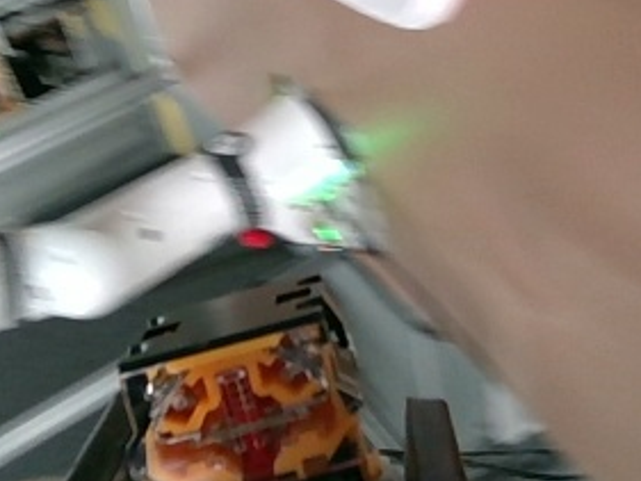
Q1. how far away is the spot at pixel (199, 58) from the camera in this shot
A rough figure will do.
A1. 147 centimetres

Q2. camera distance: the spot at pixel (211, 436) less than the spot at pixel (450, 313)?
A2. Yes

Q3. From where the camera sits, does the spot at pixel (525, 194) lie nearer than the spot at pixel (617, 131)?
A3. No

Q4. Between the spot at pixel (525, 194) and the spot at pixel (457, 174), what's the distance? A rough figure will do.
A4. 11 centimetres

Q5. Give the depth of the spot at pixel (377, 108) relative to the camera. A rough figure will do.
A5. 94 centimetres

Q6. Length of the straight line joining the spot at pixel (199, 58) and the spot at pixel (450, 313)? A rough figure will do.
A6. 68 centimetres

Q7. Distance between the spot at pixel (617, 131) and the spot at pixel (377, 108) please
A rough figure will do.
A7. 37 centimetres

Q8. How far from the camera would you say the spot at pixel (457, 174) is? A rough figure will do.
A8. 85 centimetres

